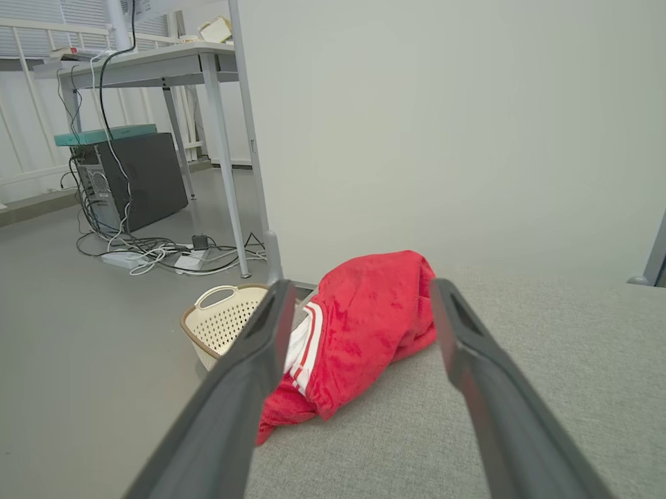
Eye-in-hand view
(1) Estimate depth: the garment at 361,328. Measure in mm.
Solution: 293 millimeters.
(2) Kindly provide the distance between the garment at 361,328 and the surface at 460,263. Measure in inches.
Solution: 24.8 inches.
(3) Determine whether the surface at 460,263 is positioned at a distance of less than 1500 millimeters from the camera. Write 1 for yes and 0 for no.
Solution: 1
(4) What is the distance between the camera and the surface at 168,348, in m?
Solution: 1.029 meters.
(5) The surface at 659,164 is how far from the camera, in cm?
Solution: 58.5 centimeters.
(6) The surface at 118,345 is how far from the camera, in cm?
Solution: 106.3 centimeters.
